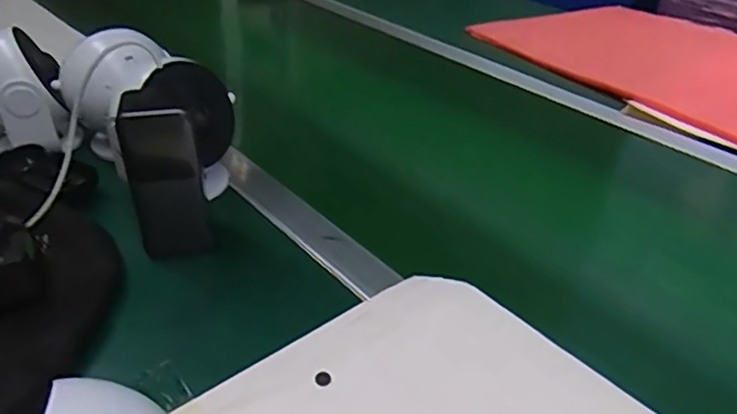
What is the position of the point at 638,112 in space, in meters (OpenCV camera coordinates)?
(0.345, -0.121, 0.791)

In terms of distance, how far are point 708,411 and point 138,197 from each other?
1066 mm

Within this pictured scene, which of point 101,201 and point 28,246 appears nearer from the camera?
point 28,246

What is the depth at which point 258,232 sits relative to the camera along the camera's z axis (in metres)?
0.540

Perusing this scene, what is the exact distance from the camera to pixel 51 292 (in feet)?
1.510

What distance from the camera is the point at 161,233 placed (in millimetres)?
489

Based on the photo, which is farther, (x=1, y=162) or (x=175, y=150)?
(x=1, y=162)

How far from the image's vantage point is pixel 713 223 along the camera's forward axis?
3.610 feet

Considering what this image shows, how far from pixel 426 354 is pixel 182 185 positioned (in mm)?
224

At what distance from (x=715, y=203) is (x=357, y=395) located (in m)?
0.940

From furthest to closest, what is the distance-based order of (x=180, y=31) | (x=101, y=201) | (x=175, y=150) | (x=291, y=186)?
(x=291, y=186), (x=180, y=31), (x=101, y=201), (x=175, y=150)

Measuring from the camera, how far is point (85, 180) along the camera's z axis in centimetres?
57.8

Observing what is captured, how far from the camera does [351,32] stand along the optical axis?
67.54 inches

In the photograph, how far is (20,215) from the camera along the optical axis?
0.491 metres

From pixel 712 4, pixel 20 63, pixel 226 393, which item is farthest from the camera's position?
pixel 712 4

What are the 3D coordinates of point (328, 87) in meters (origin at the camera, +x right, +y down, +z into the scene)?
(-0.126, -0.379, 1.967)

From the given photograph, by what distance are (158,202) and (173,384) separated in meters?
0.143

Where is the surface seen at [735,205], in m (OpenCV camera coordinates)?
(0.638, -0.002, 1.075)

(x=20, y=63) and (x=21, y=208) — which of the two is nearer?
(x=21, y=208)

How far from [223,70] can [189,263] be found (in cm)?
117.0

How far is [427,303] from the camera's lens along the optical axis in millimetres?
454

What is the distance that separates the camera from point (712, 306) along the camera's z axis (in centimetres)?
111.2

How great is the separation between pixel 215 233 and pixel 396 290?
0.159m
